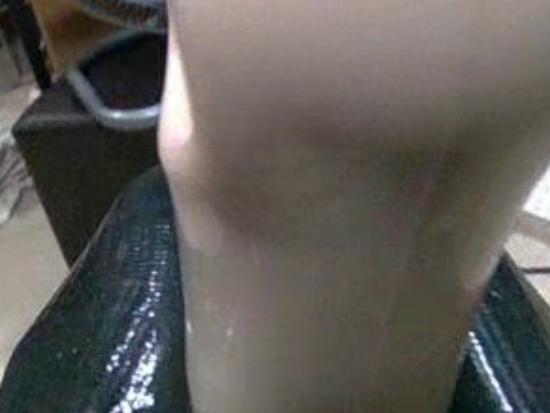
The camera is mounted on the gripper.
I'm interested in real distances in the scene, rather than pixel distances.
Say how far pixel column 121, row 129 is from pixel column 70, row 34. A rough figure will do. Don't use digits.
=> Twenty-eight centimetres
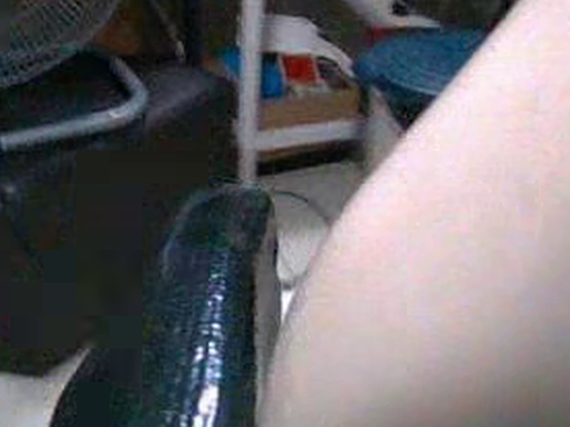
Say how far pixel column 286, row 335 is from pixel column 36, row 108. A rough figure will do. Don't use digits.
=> Ninety-one centimetres
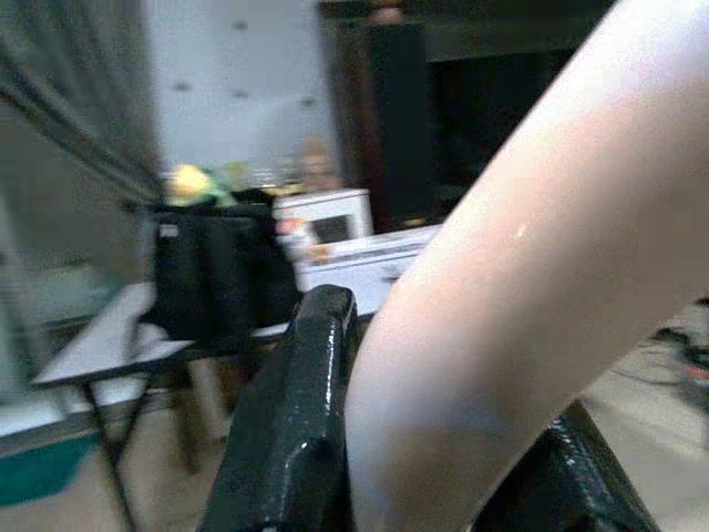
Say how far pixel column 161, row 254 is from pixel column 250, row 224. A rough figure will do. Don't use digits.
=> Nineteen centimetres
